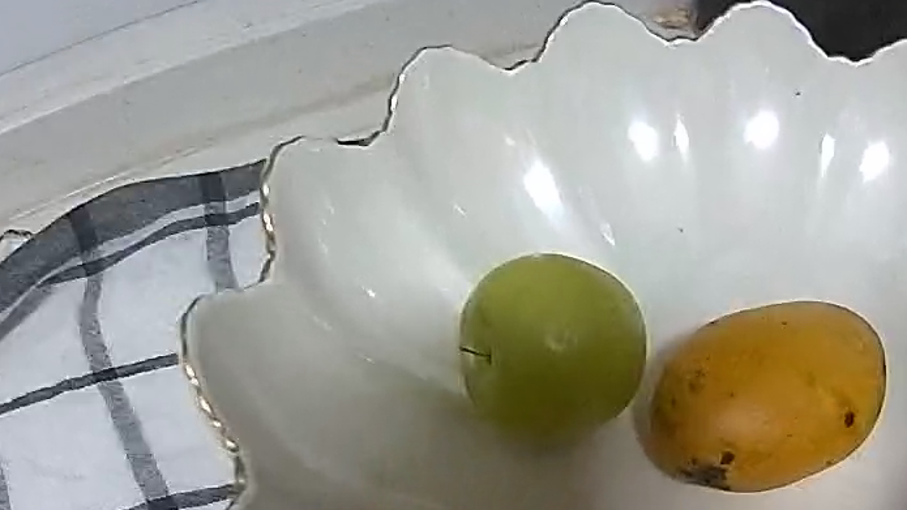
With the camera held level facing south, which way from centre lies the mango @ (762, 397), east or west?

West.

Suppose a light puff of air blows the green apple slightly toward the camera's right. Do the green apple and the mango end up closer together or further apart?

Closer together.

